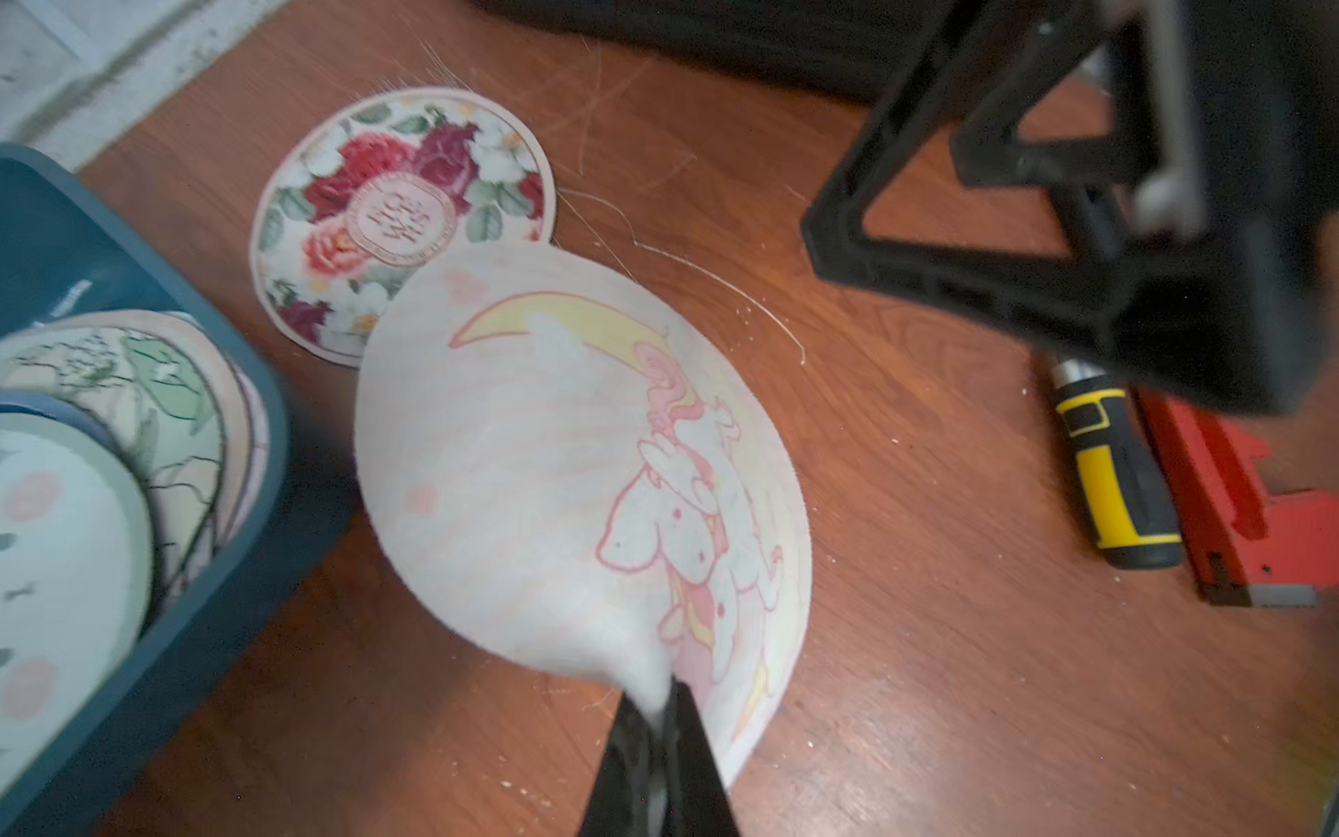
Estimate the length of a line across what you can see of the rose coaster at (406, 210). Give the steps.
Actual size ≈ 18.0 cm
Opposite edges: (259, 296), (523, 124)
Apparent size = √((523 − 259)² + (296 − 124)²) = 315 px
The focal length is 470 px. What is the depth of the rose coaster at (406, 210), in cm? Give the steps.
Distance from the camera = focal length × actual size ÷ apparent size = 470 × 18.0 ÷ 315 = 26.9 cm
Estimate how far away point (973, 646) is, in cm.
21.1
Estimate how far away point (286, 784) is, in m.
0.205
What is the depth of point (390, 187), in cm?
28.4
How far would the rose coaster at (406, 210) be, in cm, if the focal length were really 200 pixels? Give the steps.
Distance from the camera = focal length × actual size ÷ apparent size = 200 × 18.0 ÷ 315 = 11.4 cm
